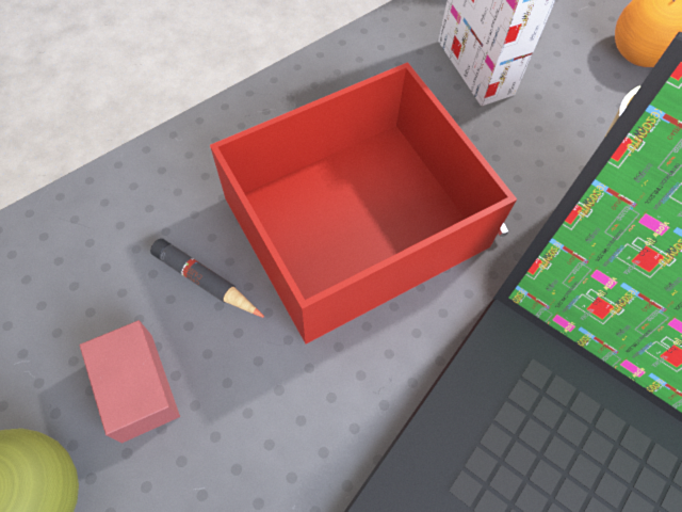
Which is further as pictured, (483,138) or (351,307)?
(483,138)

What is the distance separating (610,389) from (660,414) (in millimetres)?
36

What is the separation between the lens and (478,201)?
1.463 ft

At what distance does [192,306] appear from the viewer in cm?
44.3

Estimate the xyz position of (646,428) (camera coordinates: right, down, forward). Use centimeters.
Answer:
(20.9, 11.8, 40.0)

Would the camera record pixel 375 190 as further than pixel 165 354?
Yes

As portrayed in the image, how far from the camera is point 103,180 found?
49.0 cm

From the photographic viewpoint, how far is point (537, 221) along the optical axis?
0.484m

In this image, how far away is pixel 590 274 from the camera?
1.235 feet

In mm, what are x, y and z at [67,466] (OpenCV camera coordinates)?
(-164, 126, 352)

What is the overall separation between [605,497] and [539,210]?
22.2 centimetres

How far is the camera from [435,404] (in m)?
0.404

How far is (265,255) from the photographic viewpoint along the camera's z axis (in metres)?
0.411

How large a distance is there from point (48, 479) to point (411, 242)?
0.295 metres

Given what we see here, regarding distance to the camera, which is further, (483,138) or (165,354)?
(483,138)

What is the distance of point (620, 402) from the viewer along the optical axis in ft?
1.338

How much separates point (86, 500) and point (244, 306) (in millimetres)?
163

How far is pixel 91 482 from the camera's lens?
388mm

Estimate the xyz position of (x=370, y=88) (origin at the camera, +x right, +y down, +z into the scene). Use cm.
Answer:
(2.3, -13.0, 45.4)

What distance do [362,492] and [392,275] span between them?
0.468ft

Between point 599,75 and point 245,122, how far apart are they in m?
0.335

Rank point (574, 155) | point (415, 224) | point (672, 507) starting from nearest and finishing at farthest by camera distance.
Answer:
point (672, 507), point (415, 224), point (574, 155)

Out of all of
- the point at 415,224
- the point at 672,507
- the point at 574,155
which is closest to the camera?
the point at 672,507
